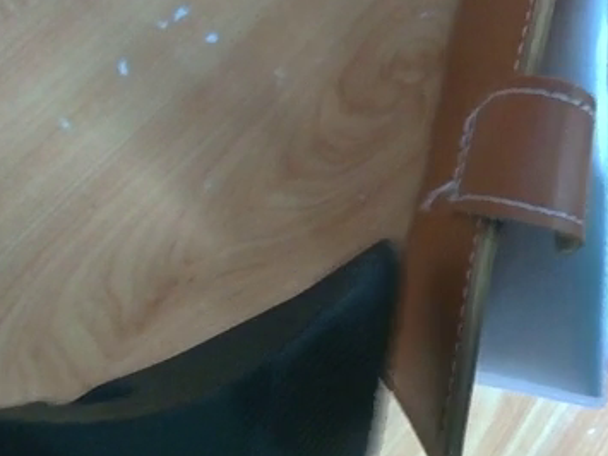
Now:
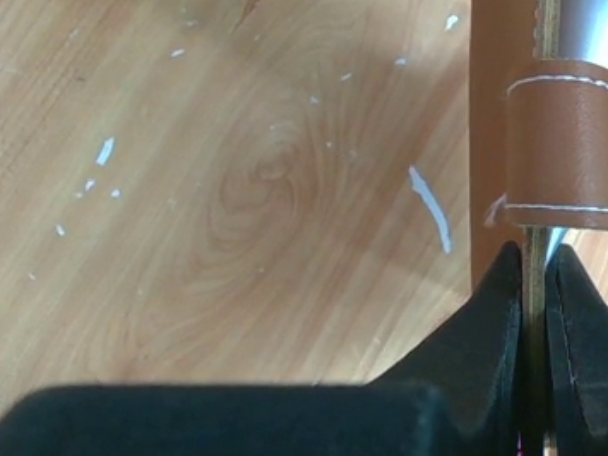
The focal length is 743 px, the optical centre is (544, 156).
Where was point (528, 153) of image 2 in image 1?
moved
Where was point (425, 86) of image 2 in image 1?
hidden
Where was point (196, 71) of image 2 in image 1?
out of view
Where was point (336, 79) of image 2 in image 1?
out of view
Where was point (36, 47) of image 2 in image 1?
out of view
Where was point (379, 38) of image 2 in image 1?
out of view
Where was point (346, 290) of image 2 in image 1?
hidden
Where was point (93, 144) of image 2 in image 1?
out of view
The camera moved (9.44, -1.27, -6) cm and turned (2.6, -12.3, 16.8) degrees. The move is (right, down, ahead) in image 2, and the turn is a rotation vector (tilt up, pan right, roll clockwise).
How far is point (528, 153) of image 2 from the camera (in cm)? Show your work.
Same point in image 1: it moved, so can't triangulate
Depth ≈ 9.7 cm
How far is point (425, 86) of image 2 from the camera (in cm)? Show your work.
Same point in image 1: hidden, so can't triangulate
Depth ≈ 27.7 cm
